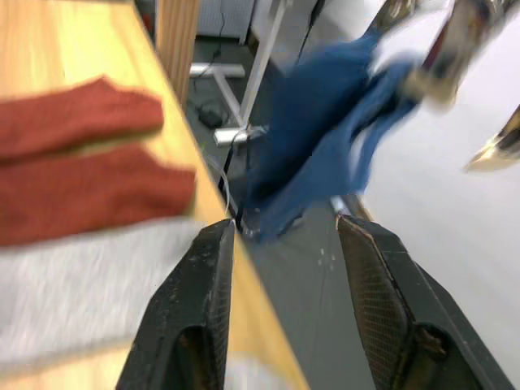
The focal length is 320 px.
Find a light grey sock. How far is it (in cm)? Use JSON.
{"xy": [76, 292], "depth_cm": 20.6}
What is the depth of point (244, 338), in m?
0.229
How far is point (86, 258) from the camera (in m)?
0.221
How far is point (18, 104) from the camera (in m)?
0.281
